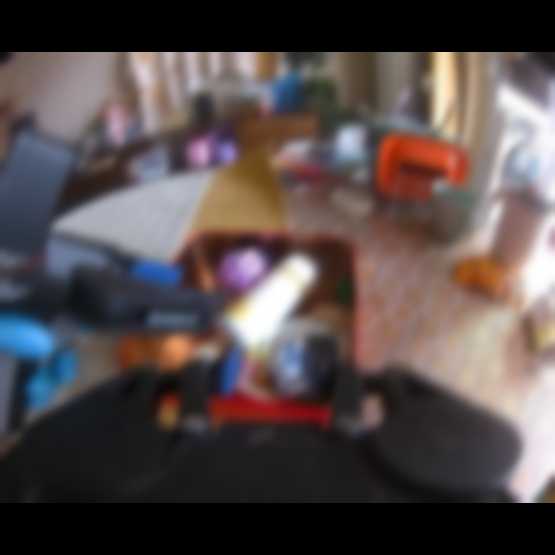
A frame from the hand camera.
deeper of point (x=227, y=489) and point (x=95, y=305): point (x=95, y=305)
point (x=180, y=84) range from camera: 1272 millimetres
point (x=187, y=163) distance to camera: 1683 millimetres
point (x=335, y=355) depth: 184 millimetres
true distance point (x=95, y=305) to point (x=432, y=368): 277 millimetres
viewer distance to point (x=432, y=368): 215 millimetres
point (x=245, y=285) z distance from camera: 254 millimetres
